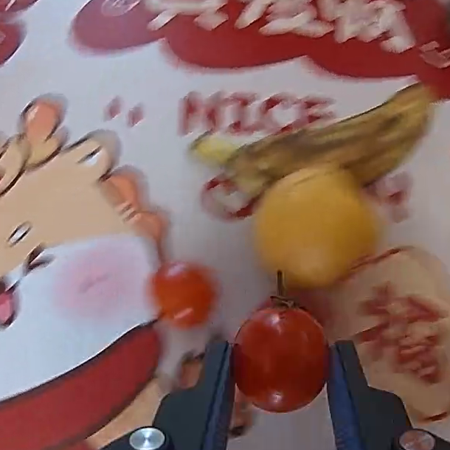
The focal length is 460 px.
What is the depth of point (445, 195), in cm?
26.0
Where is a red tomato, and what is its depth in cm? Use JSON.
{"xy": [279, 359], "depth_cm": 11.2}
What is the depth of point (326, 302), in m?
0.216
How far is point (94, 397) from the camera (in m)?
0.177
